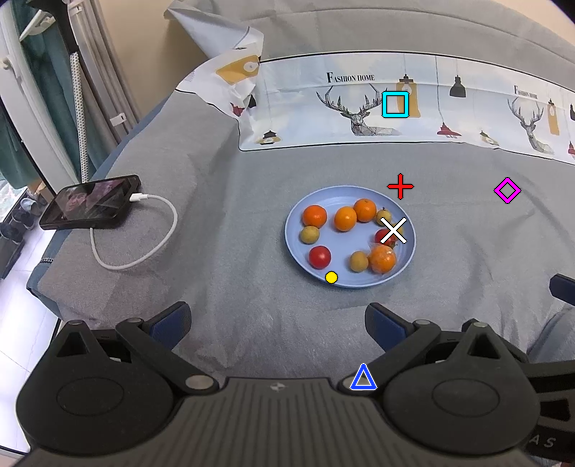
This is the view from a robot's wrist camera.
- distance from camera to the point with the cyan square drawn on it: 0.61 metres.
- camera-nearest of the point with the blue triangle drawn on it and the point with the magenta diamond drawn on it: The point with the blue triangle drawn on it.
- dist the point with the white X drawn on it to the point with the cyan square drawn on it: 0.45 metres.
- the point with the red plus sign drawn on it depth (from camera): 0.47 metres.
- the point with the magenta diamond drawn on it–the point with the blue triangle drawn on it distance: 0.61 metres.
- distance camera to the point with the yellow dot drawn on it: 0.36 metres.
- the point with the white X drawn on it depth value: 0.38 metres.
